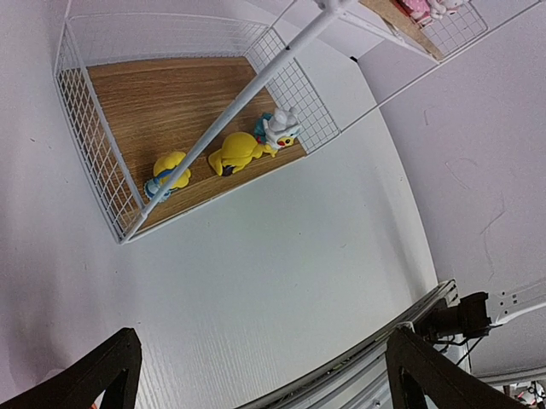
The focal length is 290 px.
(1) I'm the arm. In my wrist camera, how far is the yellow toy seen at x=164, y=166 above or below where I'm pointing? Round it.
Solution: Up 2 cm
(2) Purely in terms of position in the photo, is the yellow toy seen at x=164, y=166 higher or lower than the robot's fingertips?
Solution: Higher
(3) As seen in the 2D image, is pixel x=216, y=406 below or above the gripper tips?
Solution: Below
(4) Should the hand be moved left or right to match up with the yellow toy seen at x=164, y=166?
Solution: Left
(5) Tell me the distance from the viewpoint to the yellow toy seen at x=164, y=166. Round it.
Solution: Approximately 22 cm
